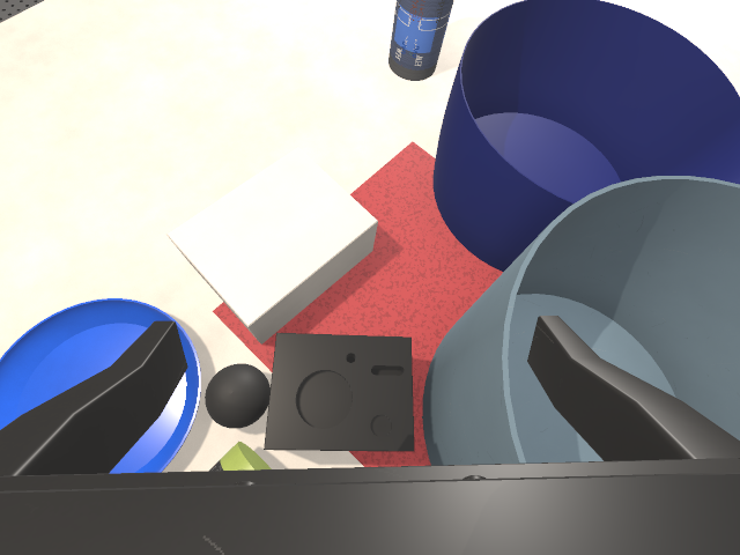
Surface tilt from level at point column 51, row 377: 0°
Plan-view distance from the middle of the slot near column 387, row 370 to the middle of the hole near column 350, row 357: 27 mm
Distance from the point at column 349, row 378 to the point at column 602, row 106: 395 mm
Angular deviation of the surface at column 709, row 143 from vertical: 1°
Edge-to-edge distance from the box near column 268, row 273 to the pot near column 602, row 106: 75 mm
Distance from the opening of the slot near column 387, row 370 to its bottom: 11 mm
